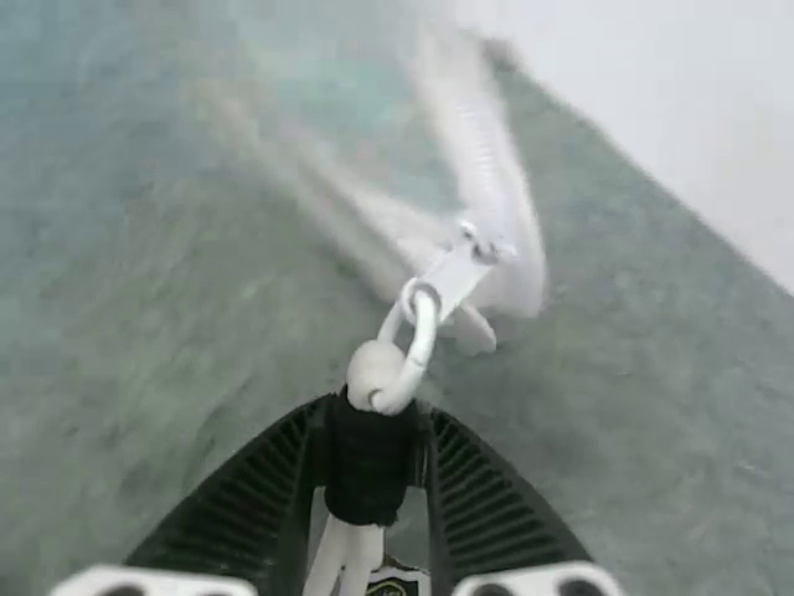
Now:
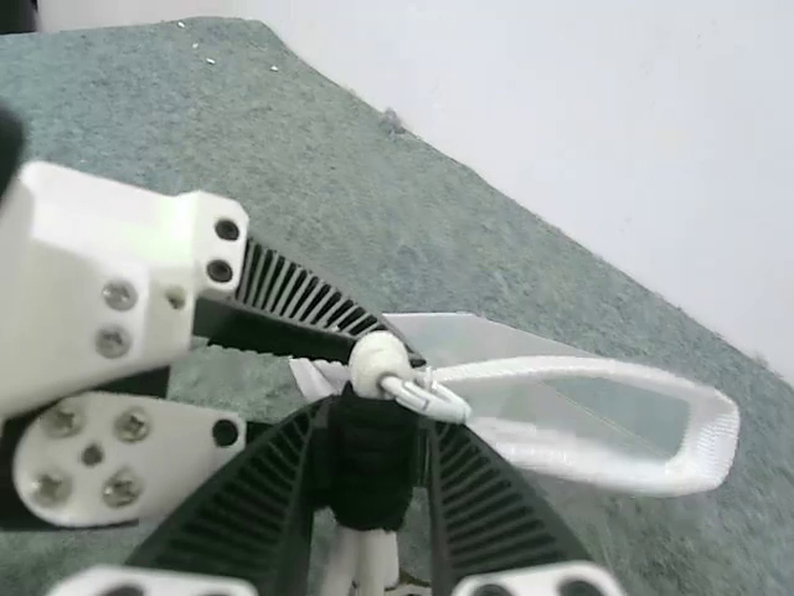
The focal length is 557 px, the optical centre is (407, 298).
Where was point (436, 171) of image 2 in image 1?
[554, 126]
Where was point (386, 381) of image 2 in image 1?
moved
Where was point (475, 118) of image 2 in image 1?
[613, 56]
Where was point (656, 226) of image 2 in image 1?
out of view
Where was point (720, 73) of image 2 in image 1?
out of view
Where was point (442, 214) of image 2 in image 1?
[558, 186]
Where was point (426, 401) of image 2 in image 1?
moved
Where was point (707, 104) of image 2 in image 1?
out of view
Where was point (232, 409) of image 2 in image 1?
hidden
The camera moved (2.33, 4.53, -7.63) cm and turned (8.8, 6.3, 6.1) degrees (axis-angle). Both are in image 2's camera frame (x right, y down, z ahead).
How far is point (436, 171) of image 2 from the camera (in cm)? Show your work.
In image 1: (554, 126)
Lens distortion: small
Corrected for the turn = (554, 126) rotated by (-8.8, -6.3, -6.1) degrees = (473, 208)
Shift in x = 473 - 436 = 37 px
Pixels from centre = 473 - 407 = 66 px
Depth = (focal length * move right - pixels from centre * move ahead) / shift = (557 * 2.33 - 66 * (-7.63)) / 37 = (1297.81 - (-503.58)) / 37 = 1801.39 / 37 = 48.7 cm
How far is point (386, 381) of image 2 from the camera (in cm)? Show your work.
In image 1: it moved, so can't triangulate
Depth by eye: about 11.2 cm
